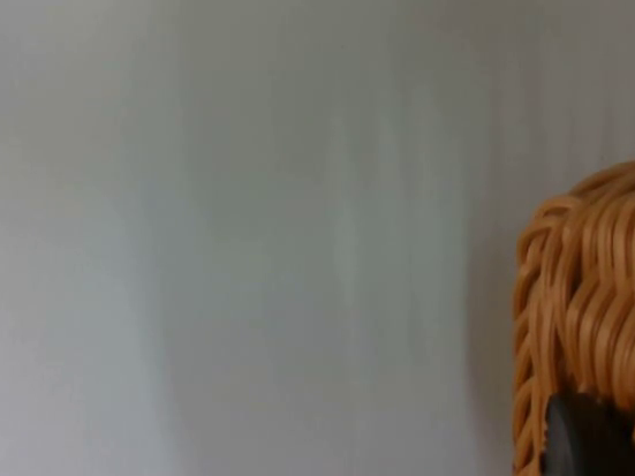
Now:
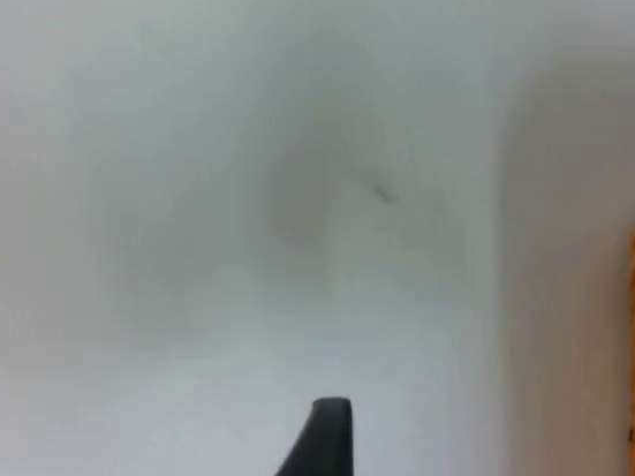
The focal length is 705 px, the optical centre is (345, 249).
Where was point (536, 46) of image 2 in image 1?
out of view
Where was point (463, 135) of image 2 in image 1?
out of view
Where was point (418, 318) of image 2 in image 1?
out of view
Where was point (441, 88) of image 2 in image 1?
out of view
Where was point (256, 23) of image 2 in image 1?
out of view
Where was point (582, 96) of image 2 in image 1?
out of view
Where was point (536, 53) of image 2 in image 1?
out of view
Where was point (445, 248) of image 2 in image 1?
out of view
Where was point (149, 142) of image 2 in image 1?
out of view
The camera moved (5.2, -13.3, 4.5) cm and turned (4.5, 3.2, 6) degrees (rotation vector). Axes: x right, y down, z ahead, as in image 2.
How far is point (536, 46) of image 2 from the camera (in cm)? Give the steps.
Same point in image 1: out of view, so can't triangulate
Depth by eye: about 18.6 cm
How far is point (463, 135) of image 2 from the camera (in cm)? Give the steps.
Same point in image 1: out of view, so can't triangulate
Depth by eye: about 18.2 cm
